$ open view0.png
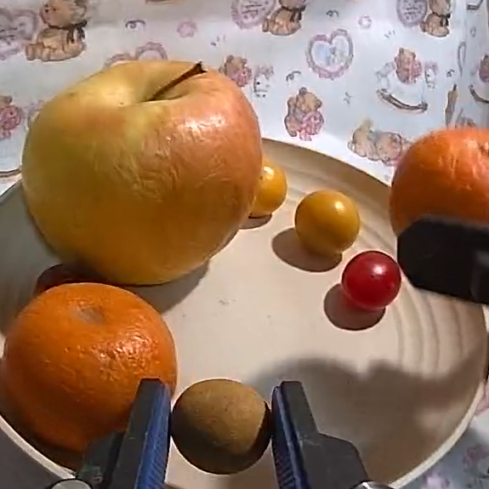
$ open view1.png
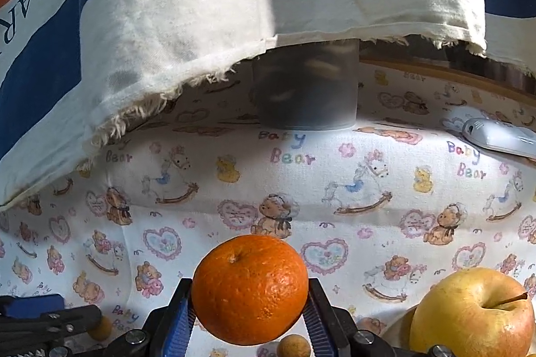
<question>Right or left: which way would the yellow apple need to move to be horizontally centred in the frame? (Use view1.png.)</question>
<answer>left</answer>
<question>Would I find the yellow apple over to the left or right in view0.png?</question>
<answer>left</answer>
